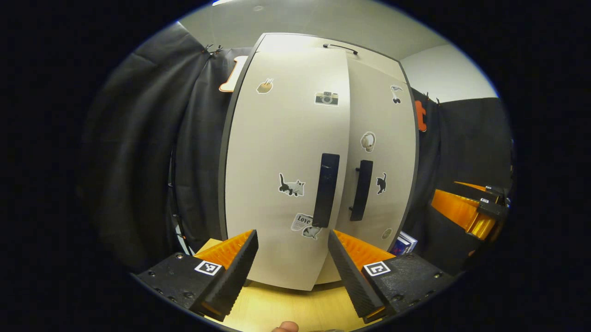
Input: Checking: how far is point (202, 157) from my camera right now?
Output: Its depth is about 64.0 cm.
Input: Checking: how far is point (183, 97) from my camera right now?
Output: Its depth is about 52.5 cm.
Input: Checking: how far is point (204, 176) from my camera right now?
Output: Its depth is about 64.9 cm.
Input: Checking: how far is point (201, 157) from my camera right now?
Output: Its depth is about 63.8 cm.
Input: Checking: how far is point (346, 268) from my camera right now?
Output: Its depth is about 7.8 cm.
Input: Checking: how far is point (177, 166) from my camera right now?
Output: Its depth is about 57.8 cm.
